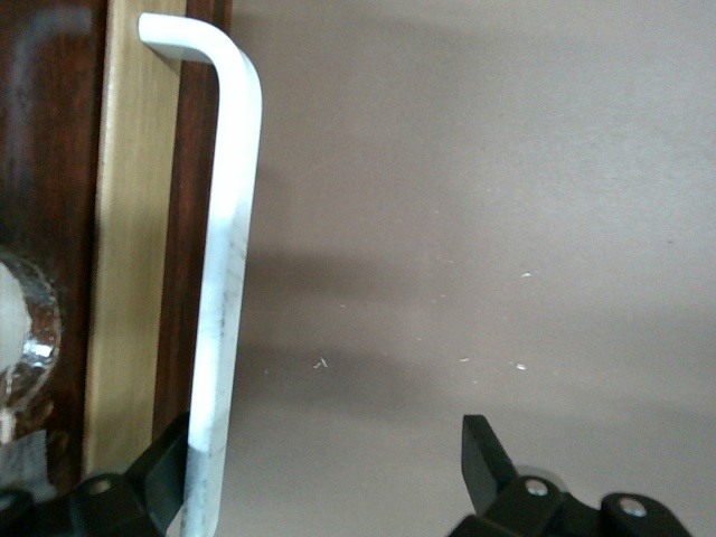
**How far away does the surface at (78, 300) sit from the point where this was shot, in m? Use a full sentence.**
The camera's distance to the surface at (78, 300) comes out to 0.121 m.

**Pick the farther one: the surface at (611, 378) or the surface at (74, 74). Use a full sentence.**
Of the surface at (611, 378) and the surface at (74, 74), the one sitting further away is the surface at (611, 378).

**what is distance of the surface at (592, 339) to the camera
Report lengths in m. Use a full sentence.**
As far as I can tell, the surface at (592, 339) is 0.250 m from the camera.

**Between the surface at (66, 303) and the surface at (457, 168), which is at greater depth? Use a full sentence.**
As for the surface at (66, 303) and the surface at (457, 168), the farther away is the surface at (457, 168).

**What's the distance from my viewpoint to the surface at (492, 273), in m? Use a full sentence.**
The distance from the camera to the surface at (492, 273) is 0.257 m.

